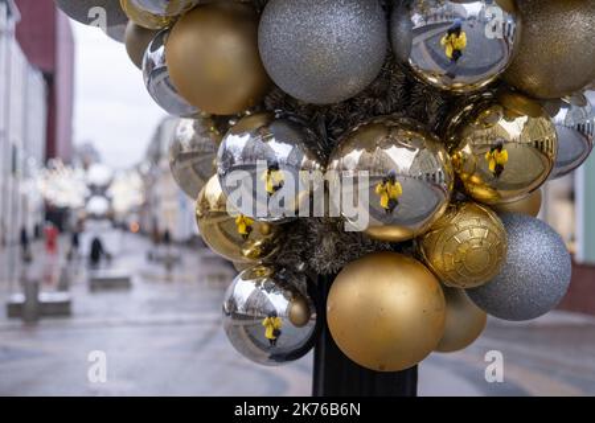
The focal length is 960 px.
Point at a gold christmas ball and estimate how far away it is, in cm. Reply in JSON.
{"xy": [392, 177], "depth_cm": 107.7}
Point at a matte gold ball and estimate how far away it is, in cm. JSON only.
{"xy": [386, 311], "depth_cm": 110.5}
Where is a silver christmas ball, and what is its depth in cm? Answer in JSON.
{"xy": [267, 165], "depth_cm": 112.6}
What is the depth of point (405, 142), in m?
1.09
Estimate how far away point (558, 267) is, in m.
1.20
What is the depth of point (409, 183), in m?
1.08
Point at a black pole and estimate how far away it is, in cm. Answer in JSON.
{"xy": [349, 372], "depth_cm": 136.0}
